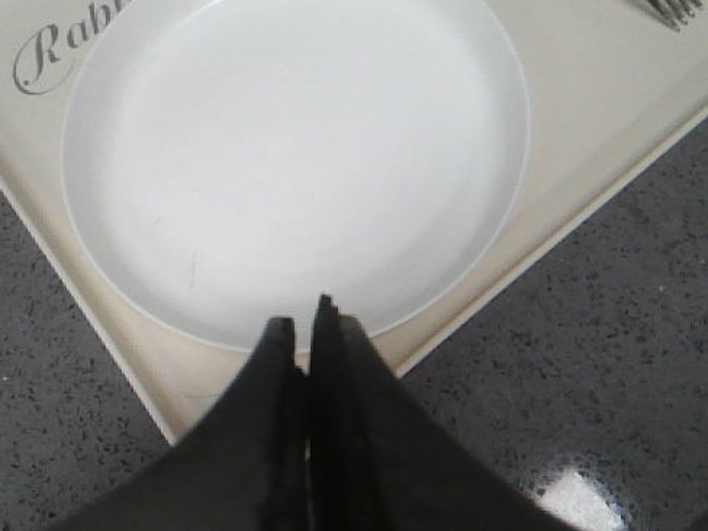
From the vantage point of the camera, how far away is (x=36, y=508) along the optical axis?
0.849ft

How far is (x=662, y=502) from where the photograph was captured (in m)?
0.242

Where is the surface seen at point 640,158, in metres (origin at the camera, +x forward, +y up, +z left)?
(0.277, 0.041, -0.109)

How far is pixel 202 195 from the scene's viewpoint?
0.288m

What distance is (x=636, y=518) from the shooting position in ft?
0.792

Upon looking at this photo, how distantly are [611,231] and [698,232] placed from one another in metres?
0.030

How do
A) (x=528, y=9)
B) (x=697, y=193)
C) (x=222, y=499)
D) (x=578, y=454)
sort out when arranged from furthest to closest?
(x=528, y=9), (x=697, y=193), (x=578, y=454), (x=222, y=499)

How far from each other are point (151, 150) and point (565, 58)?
0.176m

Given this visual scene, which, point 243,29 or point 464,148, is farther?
point 243,29

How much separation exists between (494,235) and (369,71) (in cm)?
9.4

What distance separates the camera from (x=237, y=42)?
0.308 meters

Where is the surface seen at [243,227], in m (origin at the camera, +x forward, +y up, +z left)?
(0.282, 0.015, 0.044)

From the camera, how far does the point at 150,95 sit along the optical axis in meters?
0.304

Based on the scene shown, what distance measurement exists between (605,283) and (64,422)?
0.673ft

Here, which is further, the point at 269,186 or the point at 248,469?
the point at 269,186

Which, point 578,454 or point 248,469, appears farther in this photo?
point 578,454

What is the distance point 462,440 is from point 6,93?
245mm

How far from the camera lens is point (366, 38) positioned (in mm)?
303

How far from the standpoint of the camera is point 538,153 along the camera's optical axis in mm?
281

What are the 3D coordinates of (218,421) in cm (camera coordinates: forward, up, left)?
(8.5, -1.8, 1.6)

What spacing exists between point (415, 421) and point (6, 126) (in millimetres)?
285

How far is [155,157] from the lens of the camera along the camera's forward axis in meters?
0.295

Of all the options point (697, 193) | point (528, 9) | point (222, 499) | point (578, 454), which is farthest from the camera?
point (528, 9)
